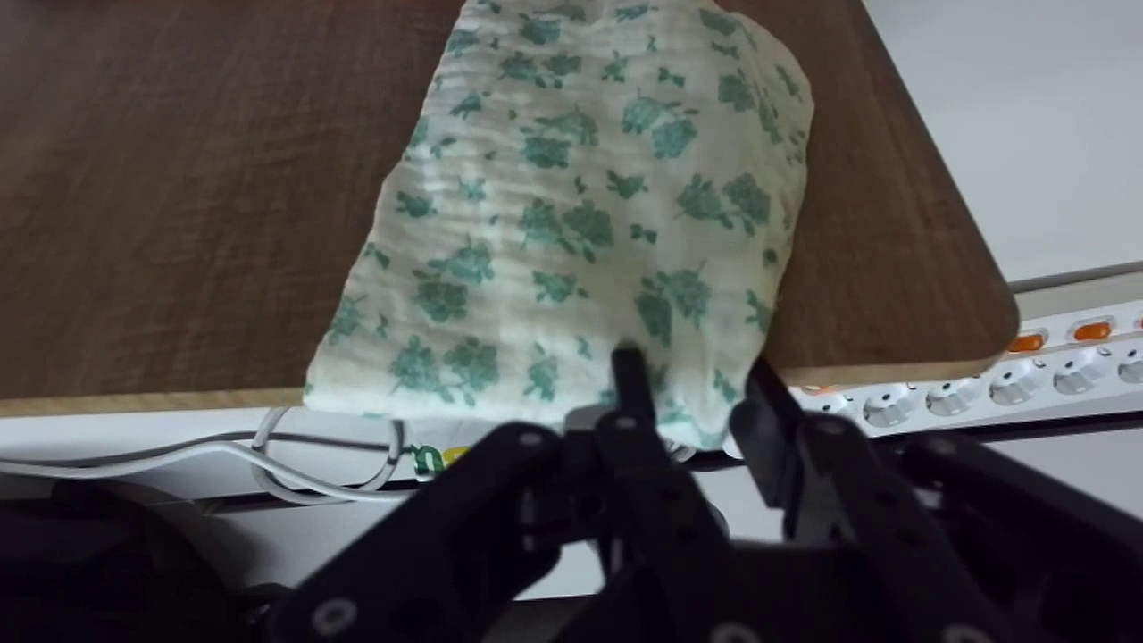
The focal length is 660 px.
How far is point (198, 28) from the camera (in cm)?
27.6
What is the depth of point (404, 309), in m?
0.173
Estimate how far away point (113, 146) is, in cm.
23.5
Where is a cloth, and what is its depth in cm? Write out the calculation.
Location: (589, 204)
Endpoints: (381, 192), (792, 233)
Apparent span = √((792 - 381)² + (233 - 192)²) = 413 px
Real span ≈ 11.7 cm
Distance = focal length · real span / apparent span = 660 · 11.7 / 413 = 18.7 cm
